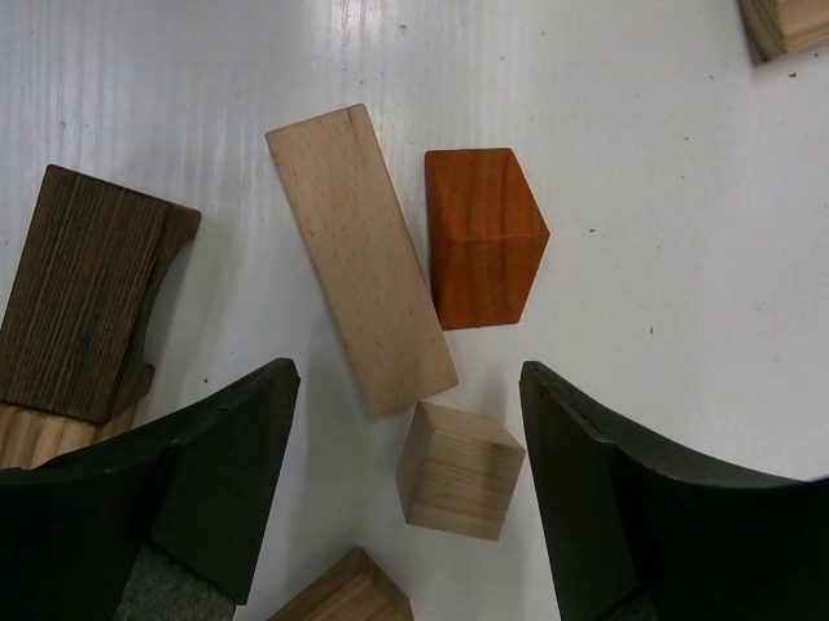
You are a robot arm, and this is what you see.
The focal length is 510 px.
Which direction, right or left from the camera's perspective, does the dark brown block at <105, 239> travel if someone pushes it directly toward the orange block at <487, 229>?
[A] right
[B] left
[A]

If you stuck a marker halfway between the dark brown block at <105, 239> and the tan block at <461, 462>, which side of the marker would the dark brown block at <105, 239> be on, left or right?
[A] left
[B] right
[A]

